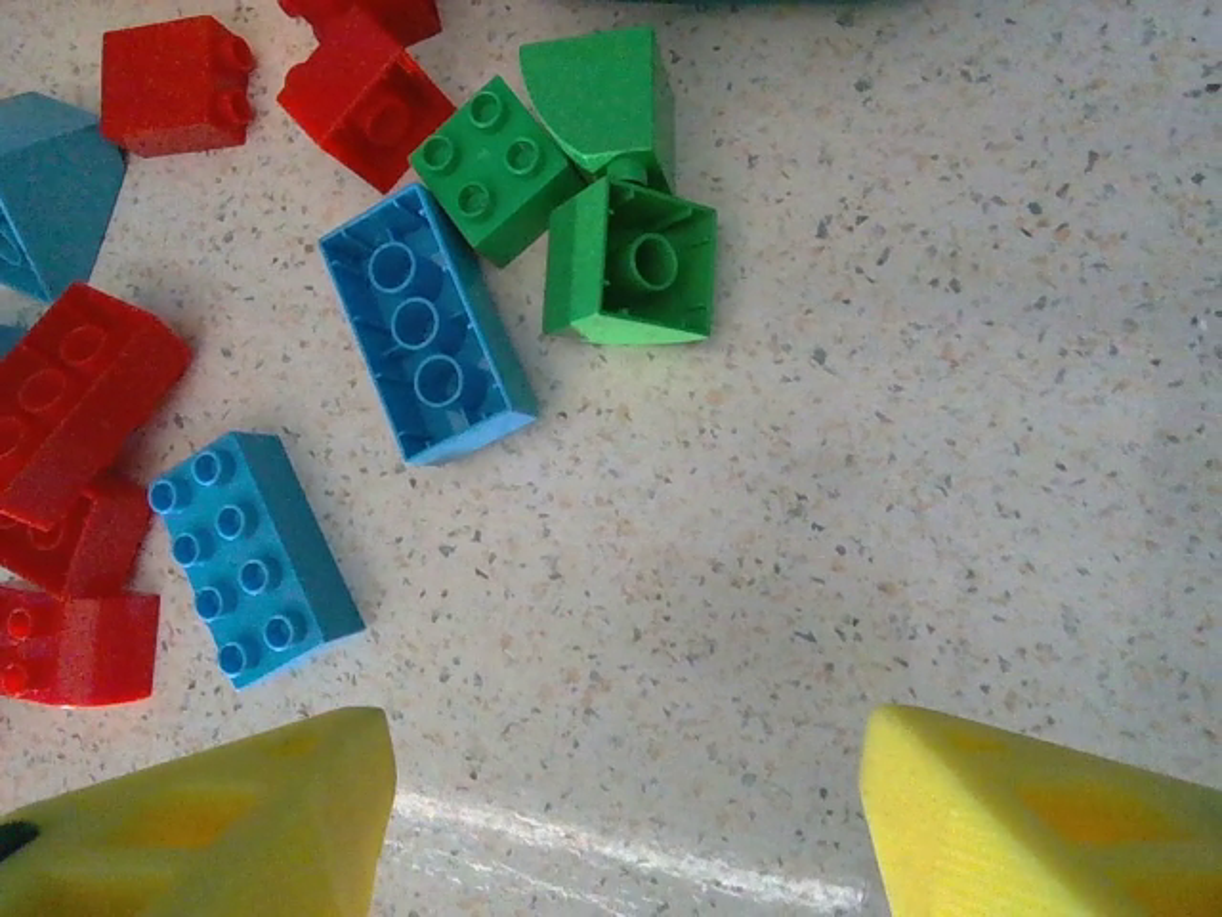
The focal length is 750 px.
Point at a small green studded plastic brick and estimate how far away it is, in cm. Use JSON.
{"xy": [617, 134], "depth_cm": 16.5}
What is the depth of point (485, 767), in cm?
20.1
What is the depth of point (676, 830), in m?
0.188
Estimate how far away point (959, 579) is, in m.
0.174
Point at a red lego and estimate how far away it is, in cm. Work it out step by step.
Location: (176, 77)
Endpoints: (102, 85), (247, 85)
Size in the image = 247 − 102 = 145 px
Physical size ≈ 4.2 cm
Depth = focal length × physical size ÷ size in the image = 750 × 4.2 ÷ 145 = 21.7 cm
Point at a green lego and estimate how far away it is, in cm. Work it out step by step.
Location: (493, 170)
Endpoints: (450, 119), (543, 230)
Size in the image = √((543 − 450)² + (230 − 119)²) = 145 px
Physical size ≈ 3.5 cm
Depth = focal length × physical size ÷ size in the image = 750 × 3.5 ÷ 145 = 18.1 cm
